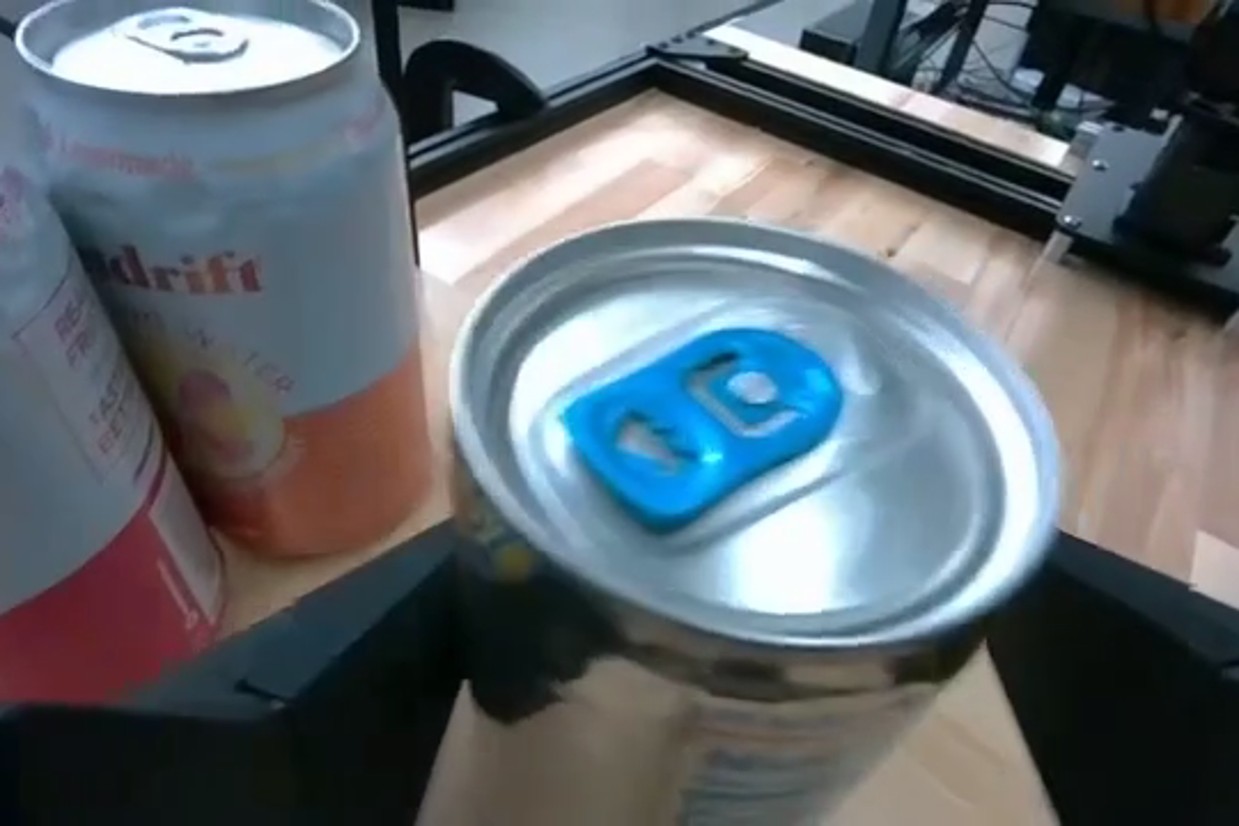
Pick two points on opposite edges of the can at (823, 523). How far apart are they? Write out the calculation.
Real size ≈ 6.1 cm
Opposite edges: (457, 523), (1052, 523)
Size in the image = 1052 − 457 = 595 px
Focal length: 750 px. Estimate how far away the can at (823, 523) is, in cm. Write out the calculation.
Depth = focal length × real size / size in the image = 750 × 6.1 / 595 = 7.7 cm
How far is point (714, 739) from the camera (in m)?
0.07
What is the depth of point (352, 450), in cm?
17.7
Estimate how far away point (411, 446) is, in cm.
19.8
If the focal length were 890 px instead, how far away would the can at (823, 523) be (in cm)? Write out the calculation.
Depth = focal length × real size / size in the image = 890 × 6.1 / 595 = 9.1 cm
